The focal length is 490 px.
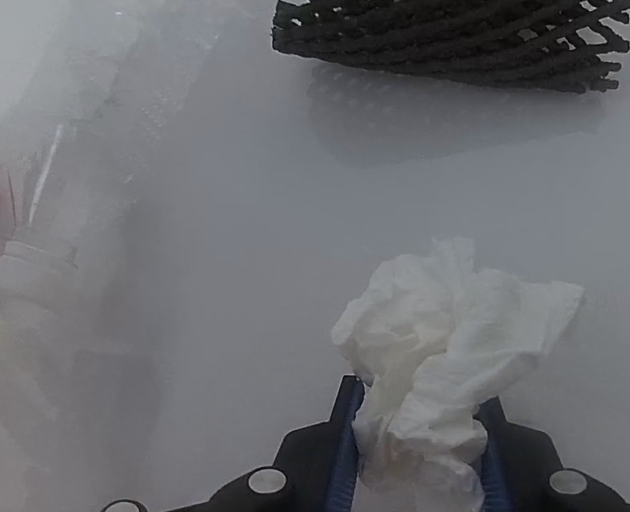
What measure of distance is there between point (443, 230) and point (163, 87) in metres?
0.156

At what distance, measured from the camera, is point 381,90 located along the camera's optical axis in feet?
0.608

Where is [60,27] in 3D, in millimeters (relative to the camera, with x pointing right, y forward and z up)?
(-195, 293, 164)

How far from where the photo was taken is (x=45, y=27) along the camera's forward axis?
0.993 feet

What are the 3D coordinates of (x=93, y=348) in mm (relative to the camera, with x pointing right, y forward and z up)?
(-92, 181, -36)

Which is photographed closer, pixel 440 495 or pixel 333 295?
pixel 440 495

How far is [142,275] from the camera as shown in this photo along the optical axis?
0.185 meters

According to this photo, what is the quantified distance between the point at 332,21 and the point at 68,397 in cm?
17.8

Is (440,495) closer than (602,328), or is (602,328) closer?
(440,495)

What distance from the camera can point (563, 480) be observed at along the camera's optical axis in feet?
0.225

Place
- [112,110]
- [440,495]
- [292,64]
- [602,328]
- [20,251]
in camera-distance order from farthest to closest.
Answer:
[112,110] → [292,64] → [20,251] → [602,328] → [440,495]

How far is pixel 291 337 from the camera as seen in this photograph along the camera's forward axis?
6.25 inches

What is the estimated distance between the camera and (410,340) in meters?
0.104

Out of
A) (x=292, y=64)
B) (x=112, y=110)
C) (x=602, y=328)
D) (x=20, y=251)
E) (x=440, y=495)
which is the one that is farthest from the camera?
(x=112, y=110)

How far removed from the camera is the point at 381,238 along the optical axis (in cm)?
16.2

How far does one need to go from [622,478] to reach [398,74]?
0.539 feet

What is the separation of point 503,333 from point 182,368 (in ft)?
0.376

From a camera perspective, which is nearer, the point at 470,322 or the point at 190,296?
the point at 470,322

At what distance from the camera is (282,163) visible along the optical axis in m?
0.185

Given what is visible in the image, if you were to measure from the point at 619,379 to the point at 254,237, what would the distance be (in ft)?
0.437

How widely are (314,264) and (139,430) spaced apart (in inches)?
3.51

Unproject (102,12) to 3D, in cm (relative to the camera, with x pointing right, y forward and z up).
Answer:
(-15.3, 28.0, 16.3)

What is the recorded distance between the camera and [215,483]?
0.148 meters
